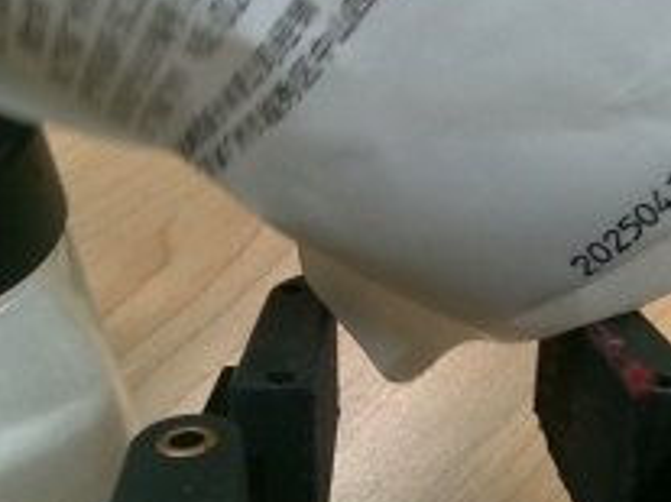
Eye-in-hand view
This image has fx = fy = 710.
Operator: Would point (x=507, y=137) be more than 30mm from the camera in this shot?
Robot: yes
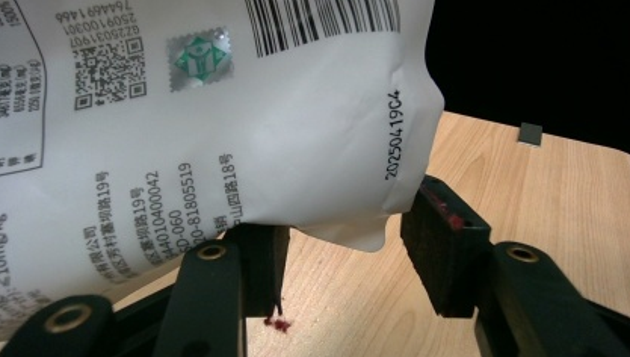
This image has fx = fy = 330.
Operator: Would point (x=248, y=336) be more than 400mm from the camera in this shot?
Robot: no
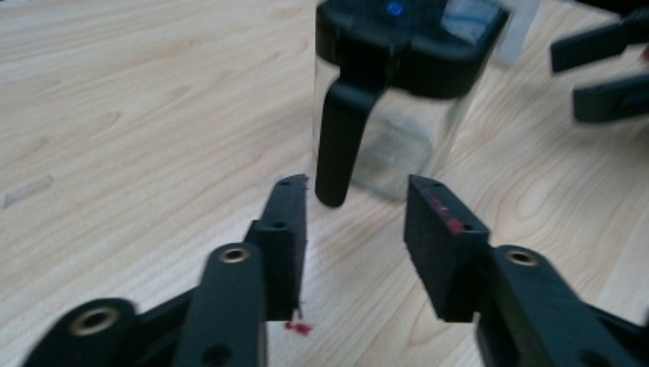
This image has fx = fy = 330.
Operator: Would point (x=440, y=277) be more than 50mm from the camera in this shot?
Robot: yes
